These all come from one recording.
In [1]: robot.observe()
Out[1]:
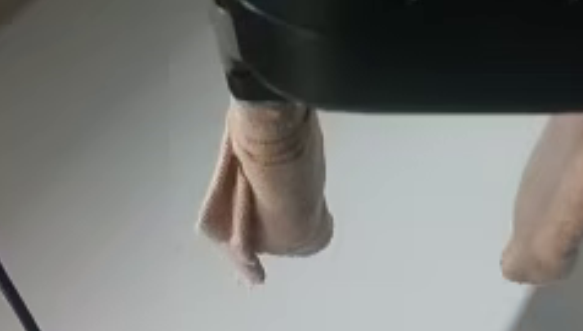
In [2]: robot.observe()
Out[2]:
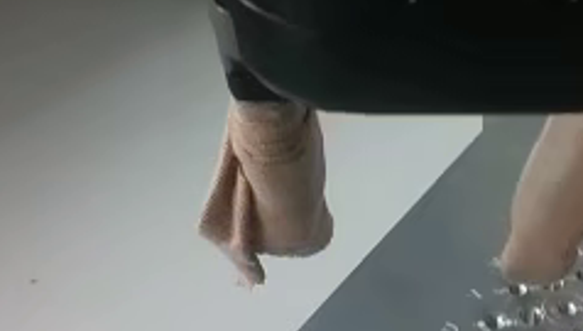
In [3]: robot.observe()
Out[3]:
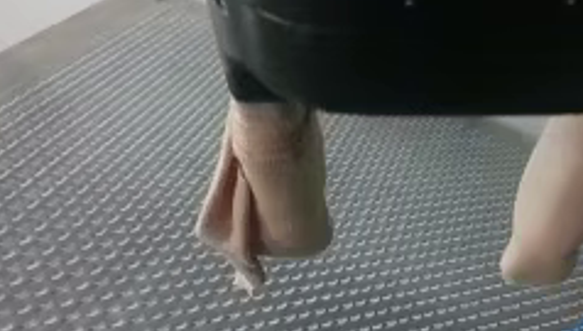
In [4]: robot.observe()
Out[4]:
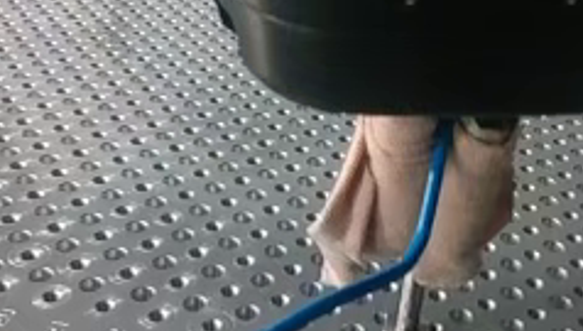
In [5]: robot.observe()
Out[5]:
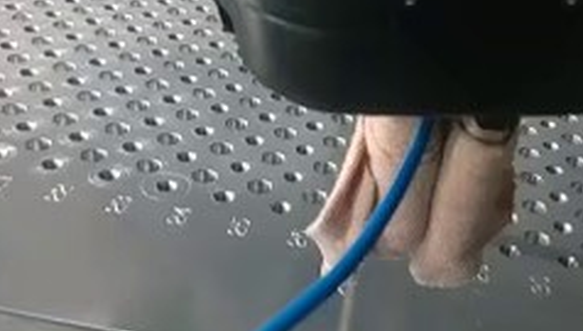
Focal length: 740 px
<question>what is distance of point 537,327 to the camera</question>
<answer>0.21 m</answer>
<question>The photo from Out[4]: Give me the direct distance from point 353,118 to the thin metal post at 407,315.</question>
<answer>0.18 m</answer>
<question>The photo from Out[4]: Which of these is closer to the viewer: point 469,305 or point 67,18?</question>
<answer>point 469,305</answer>
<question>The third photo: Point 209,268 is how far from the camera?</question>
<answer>0.63 m</answer>
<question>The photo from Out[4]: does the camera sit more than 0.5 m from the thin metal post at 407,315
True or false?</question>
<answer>false</answer>
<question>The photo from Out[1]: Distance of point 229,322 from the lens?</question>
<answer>1.28 m</answer>
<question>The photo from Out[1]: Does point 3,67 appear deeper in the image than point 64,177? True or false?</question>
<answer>true</answer>
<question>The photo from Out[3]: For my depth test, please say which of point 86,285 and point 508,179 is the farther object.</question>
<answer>point 508,179</answer>
